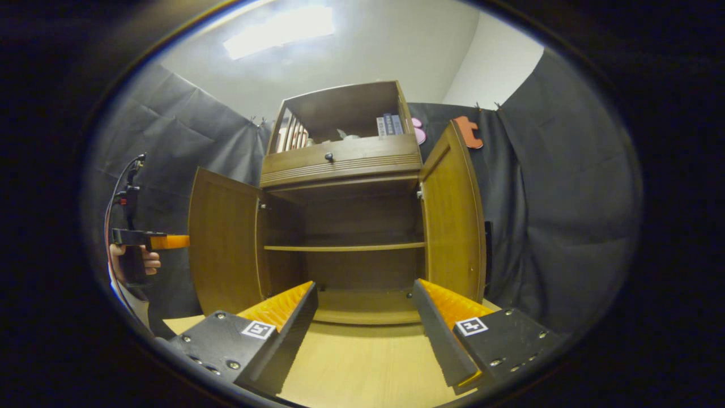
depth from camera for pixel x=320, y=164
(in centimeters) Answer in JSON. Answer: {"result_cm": 51.7}
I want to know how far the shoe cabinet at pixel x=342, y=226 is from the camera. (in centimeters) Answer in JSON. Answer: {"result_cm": 81.5}
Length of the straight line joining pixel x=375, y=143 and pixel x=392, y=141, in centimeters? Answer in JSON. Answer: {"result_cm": 5.0}
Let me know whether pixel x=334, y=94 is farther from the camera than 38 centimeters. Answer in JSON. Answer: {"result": true}
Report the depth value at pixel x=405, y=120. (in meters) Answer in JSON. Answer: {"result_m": 0.614}
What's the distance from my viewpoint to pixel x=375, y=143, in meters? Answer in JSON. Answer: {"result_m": 0.499}
